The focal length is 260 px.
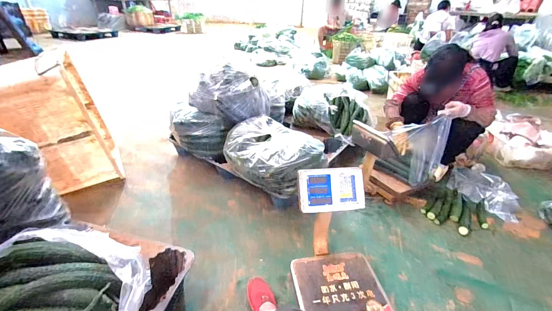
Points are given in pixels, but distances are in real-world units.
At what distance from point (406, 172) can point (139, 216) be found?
1397 mm

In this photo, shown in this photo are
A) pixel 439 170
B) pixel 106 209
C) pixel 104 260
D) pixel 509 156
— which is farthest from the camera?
pixel 509 156

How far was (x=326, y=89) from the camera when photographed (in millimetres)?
1972

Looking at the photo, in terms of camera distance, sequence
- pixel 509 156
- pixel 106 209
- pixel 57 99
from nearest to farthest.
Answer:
pixel 57 99 < pixel 106 209 < pixel 509 156

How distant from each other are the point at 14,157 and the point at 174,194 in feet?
2.29

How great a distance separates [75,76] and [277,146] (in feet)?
4.16

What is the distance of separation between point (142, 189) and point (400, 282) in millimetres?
1326

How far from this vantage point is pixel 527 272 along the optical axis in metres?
1.12

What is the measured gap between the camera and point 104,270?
0.65 metres

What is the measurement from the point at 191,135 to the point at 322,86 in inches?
43.43

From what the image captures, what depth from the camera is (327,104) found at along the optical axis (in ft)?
5.84

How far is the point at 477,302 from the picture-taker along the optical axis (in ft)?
3.17

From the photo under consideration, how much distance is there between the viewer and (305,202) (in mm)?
909

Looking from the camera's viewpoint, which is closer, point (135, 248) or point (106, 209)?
point (135, 248)

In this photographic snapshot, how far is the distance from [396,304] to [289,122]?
1.31 m

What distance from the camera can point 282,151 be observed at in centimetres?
119.0

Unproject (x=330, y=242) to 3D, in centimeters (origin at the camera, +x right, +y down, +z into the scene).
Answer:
(25.0, 39.6, 118.1)

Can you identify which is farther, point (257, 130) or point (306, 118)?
point (306, 118)

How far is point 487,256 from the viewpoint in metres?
1.18

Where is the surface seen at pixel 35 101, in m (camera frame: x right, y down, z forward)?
(-1.026, -0.228, 1.103)

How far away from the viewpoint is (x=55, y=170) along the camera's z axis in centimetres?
126.6

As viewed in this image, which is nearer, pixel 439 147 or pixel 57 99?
pixel 57 99

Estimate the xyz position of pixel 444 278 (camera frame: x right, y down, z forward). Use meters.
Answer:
(0.682, 0.498, 1.046)
